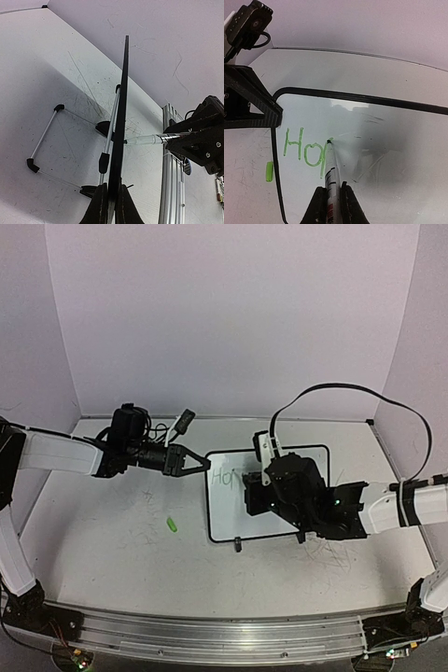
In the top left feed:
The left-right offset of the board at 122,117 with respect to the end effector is 0.005 m to the right.
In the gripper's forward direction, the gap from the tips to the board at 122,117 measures 0.031 m.
